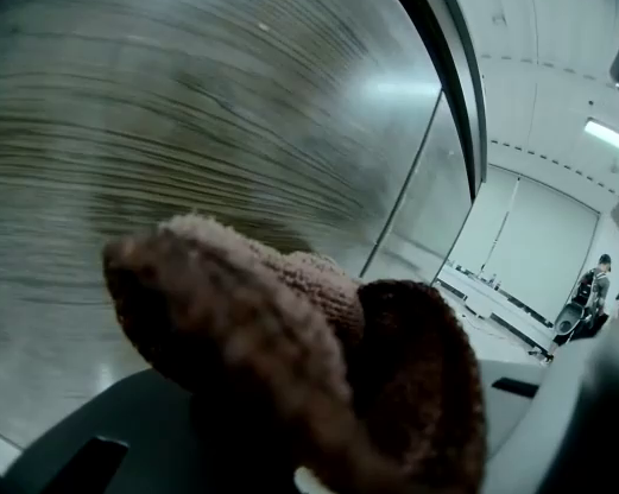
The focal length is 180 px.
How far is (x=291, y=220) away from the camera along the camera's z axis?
0.08m

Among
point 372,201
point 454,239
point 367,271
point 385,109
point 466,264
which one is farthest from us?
point 466,264

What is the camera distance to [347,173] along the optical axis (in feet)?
0.29

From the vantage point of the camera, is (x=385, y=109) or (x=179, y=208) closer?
(x=179, y=208)

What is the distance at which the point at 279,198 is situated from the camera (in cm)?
7.5

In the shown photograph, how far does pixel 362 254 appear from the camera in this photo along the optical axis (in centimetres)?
13.6

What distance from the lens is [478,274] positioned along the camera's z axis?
8.090 ft

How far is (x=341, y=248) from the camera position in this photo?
116mm

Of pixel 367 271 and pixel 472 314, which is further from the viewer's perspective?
pixel 472 314

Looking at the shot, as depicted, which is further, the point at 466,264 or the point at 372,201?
the point at 466,264

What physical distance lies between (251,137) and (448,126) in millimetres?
200

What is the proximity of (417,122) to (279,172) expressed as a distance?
11.5 centimetres

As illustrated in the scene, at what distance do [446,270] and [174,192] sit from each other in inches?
155.95

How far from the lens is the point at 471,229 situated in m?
2.69

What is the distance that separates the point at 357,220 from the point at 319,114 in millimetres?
66

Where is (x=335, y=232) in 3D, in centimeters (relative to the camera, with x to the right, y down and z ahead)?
(1.6, -0.9, 10.6)

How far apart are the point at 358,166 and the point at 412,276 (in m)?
0.24

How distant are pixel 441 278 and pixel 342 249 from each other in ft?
12.53

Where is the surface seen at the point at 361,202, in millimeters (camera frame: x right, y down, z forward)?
(32, -28, 107)

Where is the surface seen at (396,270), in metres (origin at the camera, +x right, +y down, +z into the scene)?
(0.102, 0.027, 0.198)

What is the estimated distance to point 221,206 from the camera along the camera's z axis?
62 mm

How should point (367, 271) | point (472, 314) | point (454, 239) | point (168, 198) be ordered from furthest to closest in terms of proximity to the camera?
point (472, 314) > point (454, 239) > point (367, 271) > point (168, 198)

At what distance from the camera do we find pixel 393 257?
176 mm
